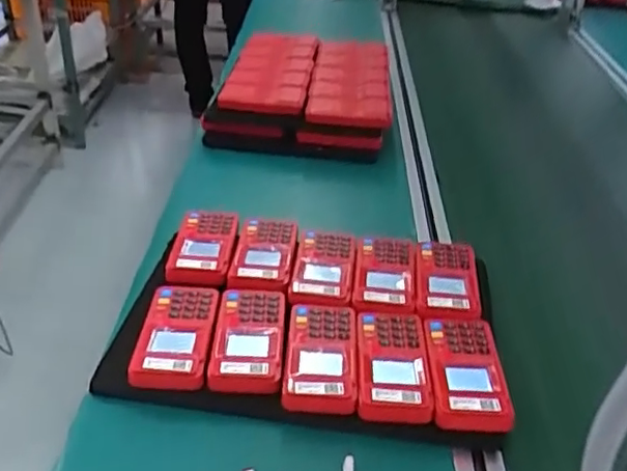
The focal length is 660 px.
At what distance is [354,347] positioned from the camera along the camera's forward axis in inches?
22.22

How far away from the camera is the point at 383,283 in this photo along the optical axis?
0.628 m

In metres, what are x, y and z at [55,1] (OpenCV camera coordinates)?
(-0.904, -0.818, 2.301)

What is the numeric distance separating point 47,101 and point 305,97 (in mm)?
1454

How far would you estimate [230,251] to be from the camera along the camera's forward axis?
26.54 inches

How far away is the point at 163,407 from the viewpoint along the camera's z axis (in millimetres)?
548

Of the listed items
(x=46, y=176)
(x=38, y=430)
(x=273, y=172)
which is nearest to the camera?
(x=273, y=172)

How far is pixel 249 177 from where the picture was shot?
873 millimetres

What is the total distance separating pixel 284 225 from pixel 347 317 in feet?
0.488

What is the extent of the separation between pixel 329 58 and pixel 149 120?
154.2 cm

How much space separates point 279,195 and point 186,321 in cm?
29.9

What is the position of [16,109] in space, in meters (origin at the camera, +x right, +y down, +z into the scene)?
(-0.971, -0.411, 2.146)

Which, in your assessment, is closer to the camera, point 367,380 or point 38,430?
point 367,380

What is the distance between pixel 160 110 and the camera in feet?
8.081

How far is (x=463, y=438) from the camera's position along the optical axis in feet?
1.672

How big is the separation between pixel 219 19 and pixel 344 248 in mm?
1786

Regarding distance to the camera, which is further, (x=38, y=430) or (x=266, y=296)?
(x=38, y=430)

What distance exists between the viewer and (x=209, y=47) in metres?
2.420

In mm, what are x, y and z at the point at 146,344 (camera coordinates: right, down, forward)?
(-143, 94, 563)

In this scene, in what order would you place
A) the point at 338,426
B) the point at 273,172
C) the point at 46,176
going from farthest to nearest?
1. the point at 46,176
2. the point at 273,172
3. the point at 338,426

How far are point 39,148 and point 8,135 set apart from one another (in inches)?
4.12

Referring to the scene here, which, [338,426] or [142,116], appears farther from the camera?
[142,116]

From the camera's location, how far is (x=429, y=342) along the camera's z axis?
22.40 inches
